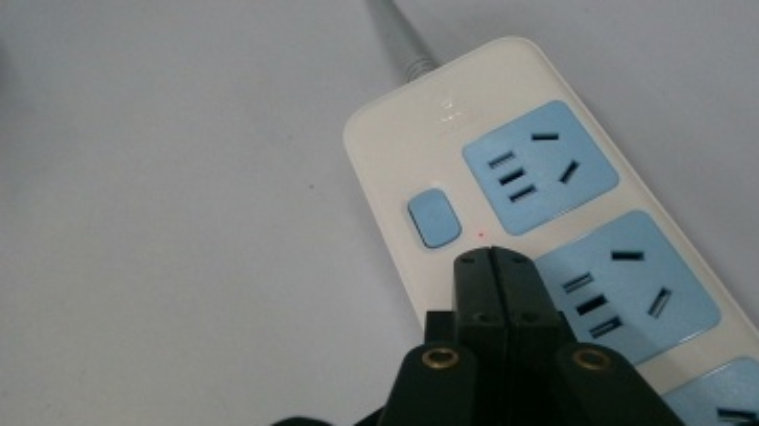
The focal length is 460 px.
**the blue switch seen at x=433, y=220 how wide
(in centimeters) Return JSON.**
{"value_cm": 1.1}

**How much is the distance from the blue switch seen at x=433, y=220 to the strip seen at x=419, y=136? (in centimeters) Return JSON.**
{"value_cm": 2.9}

